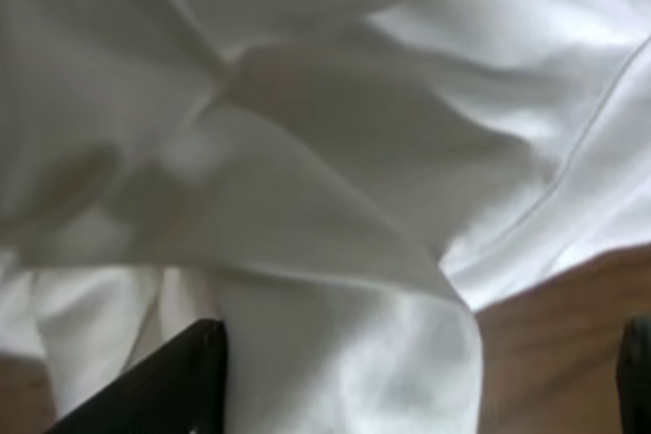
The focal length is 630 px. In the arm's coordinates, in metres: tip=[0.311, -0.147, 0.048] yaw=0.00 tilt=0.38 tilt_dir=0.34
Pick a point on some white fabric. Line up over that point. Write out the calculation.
White fabric: pixel (319, 48)
Where the gripper would land: (320, 195)
Gap right in the image ≈ 0.002 m
Gap up in the image ≈ 0.035 m
Image right, in the arm's axes = (cos(yaw), sin(yaw)) = (cos(0.00), sin(0.00)) = (1.000, 0.000)
Image up, in the arm's axes = (-sin(yaw), cos(yaw)) = (0.000, 1.000)
Move = gap right × image right + gap up × image up = 0.002 × (1.000, 0.000) + 0.035 × (0.000, 1.000) = (0.002, 0.035) m
New position = tip + move = (0.311, -0.147) + (0.002, 0.035) = (0.313, -0.112) m
Length of the move = √(0.002² + 0.035²) = 0.035 m
Lined up before moving (within 0.02 m)? 0.035 ≥ 0.02, so no
